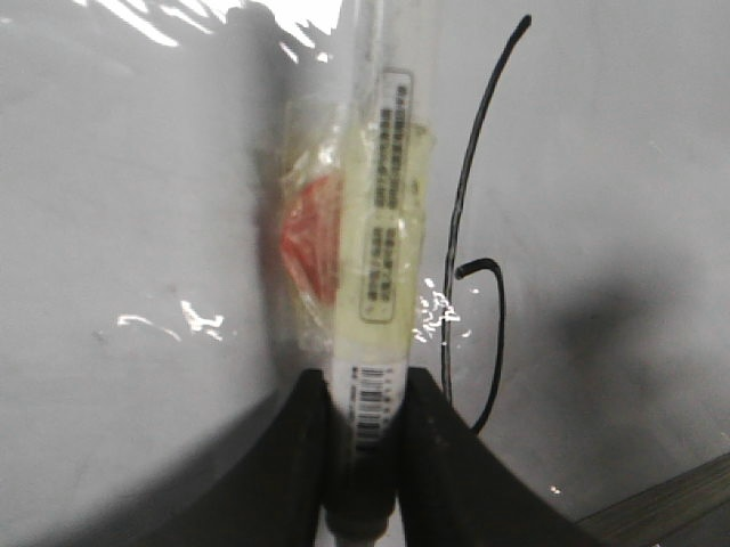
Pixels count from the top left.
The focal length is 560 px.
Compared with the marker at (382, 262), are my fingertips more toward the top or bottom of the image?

bottom

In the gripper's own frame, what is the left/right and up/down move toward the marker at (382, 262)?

right by 0.1 inches, up by 1.4 inches

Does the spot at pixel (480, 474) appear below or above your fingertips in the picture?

below

